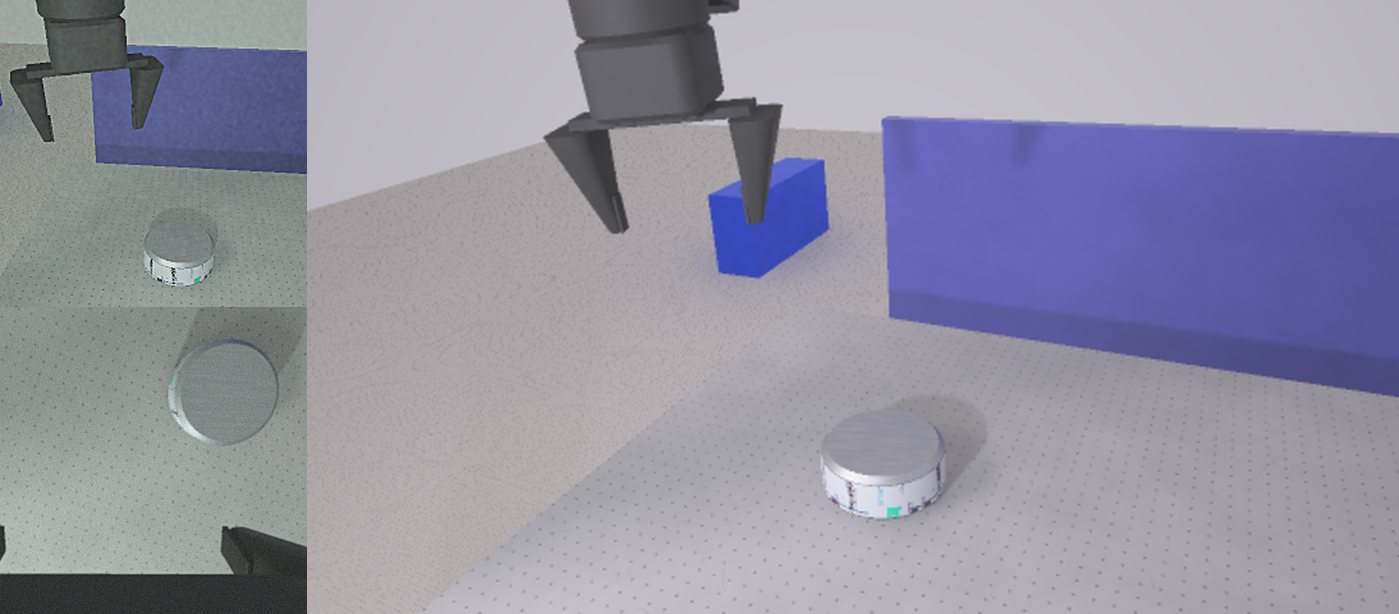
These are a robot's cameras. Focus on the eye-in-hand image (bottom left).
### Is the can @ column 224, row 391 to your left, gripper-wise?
no

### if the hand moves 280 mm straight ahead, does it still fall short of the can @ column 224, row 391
no

